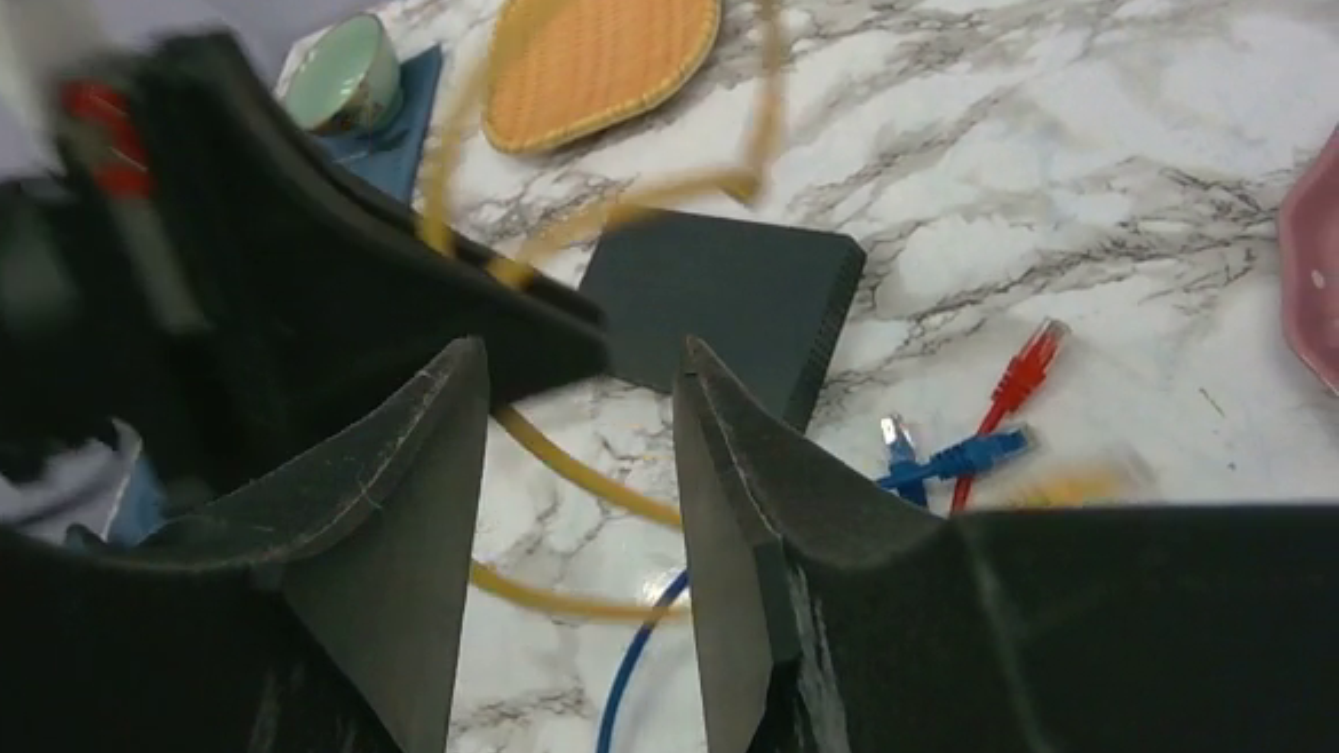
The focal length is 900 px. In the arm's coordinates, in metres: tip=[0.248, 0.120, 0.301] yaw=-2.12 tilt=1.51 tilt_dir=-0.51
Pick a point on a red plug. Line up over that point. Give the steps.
Red plug: pixel (1026, 371)
Where the gripper would land: (1019, 651)
Error right in the picture ≈ 0.034 m
Error up in the picture ≈ 0.103 m
Picture right, in the arm's axes = (cos(yaw), sin(yaw)) = (cos(-2.12), sin(-2.12)) = (-0.522, -0.853)
Picture up, in the arm's axes = (-sin(yaw), cos(yaw)) = (0.853, -0.522)
Move = error right × picture right + error up × picture up = 0.034 × (-0.522, -0.853) + 0.103 × (0.853, -0.522) = (0.070, -0.083) m
Target = tip + move = (0.248, 0.120) + (0.070, -0.083) = (0.318, 0.037) m
Distance to move = √(0.070² + (-0.083)²) = 0.109 m
Lined up to begin with (within 0.02 m)? 0.109 ≥ 0.02, so no
